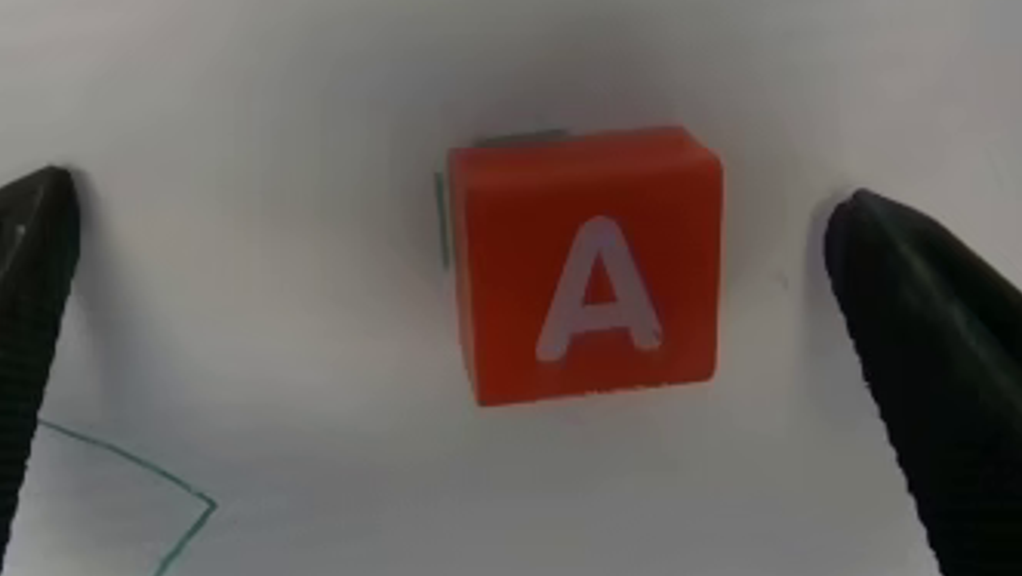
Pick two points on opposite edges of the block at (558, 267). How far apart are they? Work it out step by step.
Physical span: about 3.1 cm
Endpoints: (456, 278), (719, 251)
Span in the image = sqrt((719 - 456)^2 + (278 - 251)^2) = 264 px
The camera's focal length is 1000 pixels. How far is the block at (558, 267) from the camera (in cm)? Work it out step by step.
Depth = focal length * physical span / span in the image = 1000 * 3.1 / 264 = 11.7 cm
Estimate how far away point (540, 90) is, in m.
0.122
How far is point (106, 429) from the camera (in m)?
0.136
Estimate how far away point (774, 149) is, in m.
0.127
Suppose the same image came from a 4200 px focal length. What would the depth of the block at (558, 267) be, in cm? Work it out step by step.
Depth = focal length * physical span / span in the image = 4200 * 3.1 / 264 = 49.3 cm
